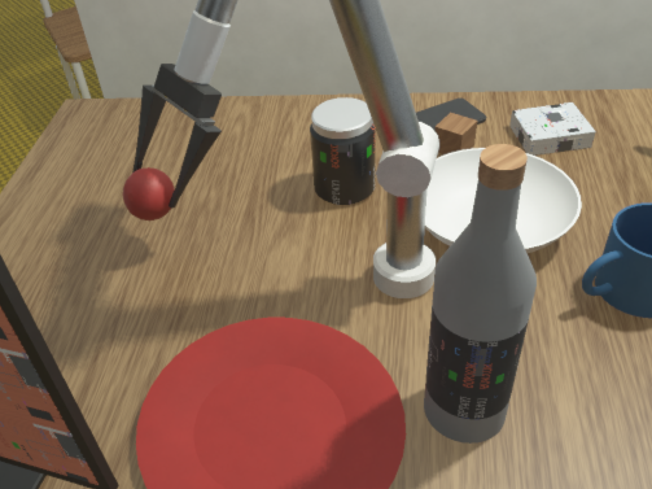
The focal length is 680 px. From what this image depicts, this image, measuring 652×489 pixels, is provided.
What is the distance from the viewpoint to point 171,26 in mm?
1249

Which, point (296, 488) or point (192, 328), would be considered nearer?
point (296, 488)

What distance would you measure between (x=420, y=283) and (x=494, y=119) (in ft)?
1.243

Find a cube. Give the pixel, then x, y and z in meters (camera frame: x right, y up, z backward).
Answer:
(455,134), at (0.174, 0.150, -0.960)

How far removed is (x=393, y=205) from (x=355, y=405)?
0.208 m

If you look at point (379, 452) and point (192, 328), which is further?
point (192, 328)

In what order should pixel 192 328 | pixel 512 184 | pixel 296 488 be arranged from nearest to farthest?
pixel 512 184 → pixel 296 488 → pixel 192 328

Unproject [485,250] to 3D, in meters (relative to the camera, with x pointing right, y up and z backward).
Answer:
(0.115, -0.005, -0.519)

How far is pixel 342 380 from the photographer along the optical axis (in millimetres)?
707

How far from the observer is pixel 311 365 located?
2.377ft

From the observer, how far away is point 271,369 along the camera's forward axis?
72.5 centimetres

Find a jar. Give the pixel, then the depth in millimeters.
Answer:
(342, 151), 857 millimeters

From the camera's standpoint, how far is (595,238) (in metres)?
0.856

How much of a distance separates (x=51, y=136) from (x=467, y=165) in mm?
669

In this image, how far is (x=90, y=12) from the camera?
1.241 m

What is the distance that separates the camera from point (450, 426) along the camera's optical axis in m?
0.651

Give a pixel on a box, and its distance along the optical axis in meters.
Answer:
(551,129), 0.976 meters

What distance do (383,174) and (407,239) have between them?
0.095 metres

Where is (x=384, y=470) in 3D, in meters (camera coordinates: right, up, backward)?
(0.052, -0.204, -0.626)

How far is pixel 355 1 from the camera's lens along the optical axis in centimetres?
58.2
